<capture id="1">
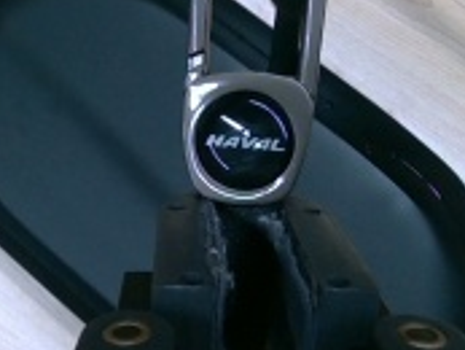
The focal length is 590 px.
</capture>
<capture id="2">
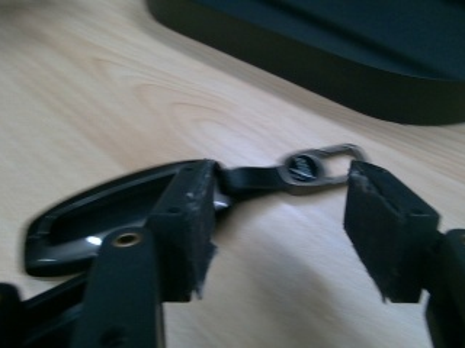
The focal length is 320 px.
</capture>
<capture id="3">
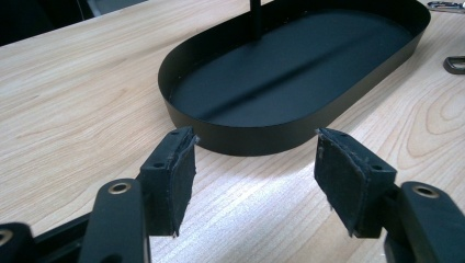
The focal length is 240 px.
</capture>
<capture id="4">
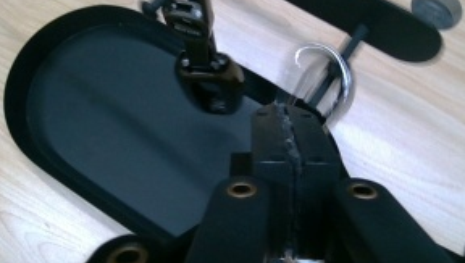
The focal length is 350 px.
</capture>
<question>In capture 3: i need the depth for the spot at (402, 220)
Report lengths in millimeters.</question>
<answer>61</answer>
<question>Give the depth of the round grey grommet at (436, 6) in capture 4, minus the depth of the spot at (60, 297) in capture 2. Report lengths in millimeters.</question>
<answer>258</answer>
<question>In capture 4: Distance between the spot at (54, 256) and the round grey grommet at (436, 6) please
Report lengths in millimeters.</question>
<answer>408</answer>
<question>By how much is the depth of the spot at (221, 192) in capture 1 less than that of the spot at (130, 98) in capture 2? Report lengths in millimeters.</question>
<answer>103</answer>
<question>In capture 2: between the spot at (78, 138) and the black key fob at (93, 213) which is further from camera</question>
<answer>spot at (78, 138)</answer>
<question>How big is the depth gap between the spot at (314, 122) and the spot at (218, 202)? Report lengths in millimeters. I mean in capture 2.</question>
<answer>34</answer>
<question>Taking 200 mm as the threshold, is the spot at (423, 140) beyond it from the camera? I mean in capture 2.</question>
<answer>no</answer>
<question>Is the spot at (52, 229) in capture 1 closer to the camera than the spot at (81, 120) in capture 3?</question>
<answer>no</answer>
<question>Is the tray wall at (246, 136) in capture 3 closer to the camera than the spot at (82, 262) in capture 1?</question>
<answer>yes</answer>
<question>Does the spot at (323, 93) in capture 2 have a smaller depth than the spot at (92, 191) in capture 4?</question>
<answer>yes</answer>
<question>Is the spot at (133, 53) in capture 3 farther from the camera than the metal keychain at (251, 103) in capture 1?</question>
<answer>yes</answer>
